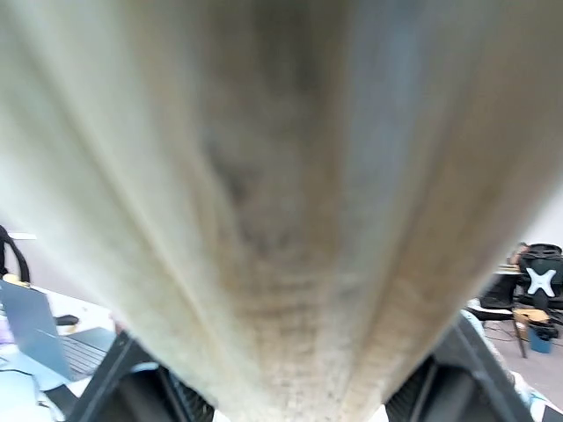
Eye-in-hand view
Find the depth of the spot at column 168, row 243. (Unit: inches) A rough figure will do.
around 2 in
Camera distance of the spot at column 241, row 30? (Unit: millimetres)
around 45 mm
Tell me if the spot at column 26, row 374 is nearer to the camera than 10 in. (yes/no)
no
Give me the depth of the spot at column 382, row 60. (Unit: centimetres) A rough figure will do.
around 4 cm
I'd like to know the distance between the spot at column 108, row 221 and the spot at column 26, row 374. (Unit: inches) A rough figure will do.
around 38 in
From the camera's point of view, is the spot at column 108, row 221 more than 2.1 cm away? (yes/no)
yes
